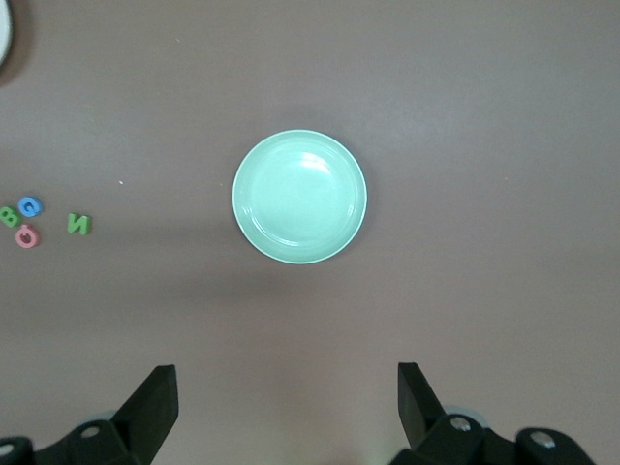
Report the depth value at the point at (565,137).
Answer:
About 546 mm from the camera.
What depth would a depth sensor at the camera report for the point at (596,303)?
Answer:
Roughly 589 mm from the viewpoint.
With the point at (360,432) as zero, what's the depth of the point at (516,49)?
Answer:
Looks like -119 mm.
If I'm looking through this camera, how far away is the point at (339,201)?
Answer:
Maybe 572 mm.
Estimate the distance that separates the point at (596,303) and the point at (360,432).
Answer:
I'd say 439 mm.
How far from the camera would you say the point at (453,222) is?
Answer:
About 575 mm.
